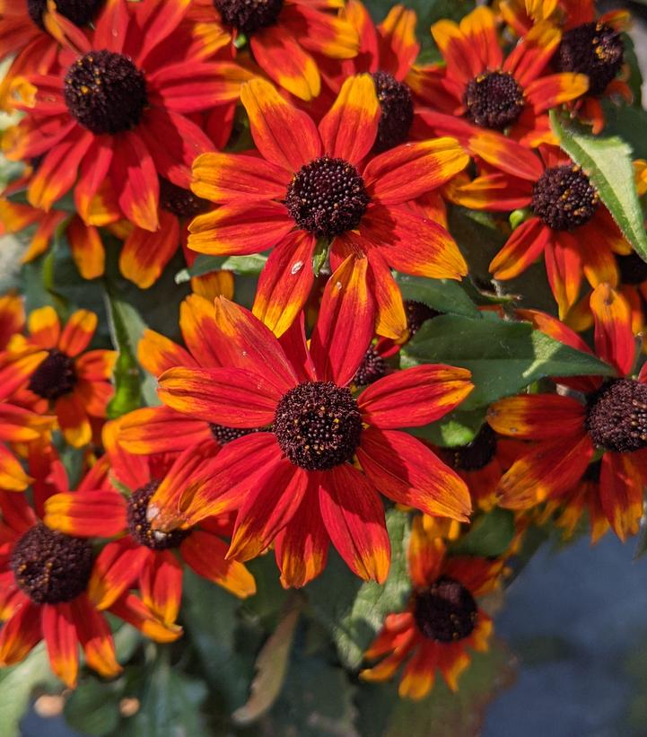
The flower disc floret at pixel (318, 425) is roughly 1.5 cm across.
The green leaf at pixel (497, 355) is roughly 1.5 cm across.
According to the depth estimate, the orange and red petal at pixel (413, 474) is 18.0 cm from the camera.
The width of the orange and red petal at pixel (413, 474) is 1.0 cm.
